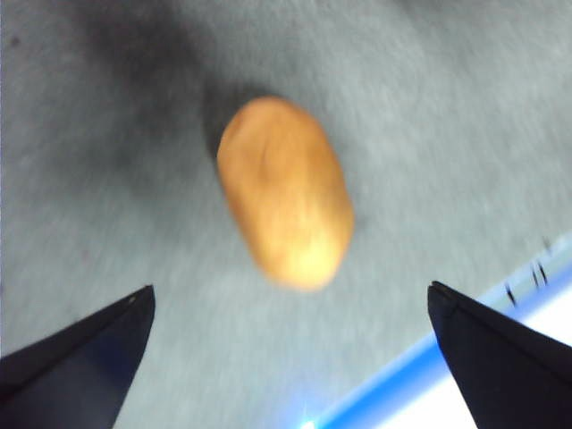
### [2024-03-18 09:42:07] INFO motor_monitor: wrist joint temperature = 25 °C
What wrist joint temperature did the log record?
The log recorded a wrist joint temperature of 25 °C.

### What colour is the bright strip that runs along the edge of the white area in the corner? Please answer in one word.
Blue

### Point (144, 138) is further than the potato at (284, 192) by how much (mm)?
42

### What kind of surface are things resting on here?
It is a grey surface with soft, pale reflections.

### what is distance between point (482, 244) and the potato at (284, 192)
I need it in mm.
149

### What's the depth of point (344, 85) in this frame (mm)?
239

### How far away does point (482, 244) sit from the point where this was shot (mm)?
255

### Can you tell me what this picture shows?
A blurry close-up shows an orange-brown, potato-like oval object on a grey surface, with two dark gripper fingers at the lower edges and a bright blue-and-white area in the lower right corner.

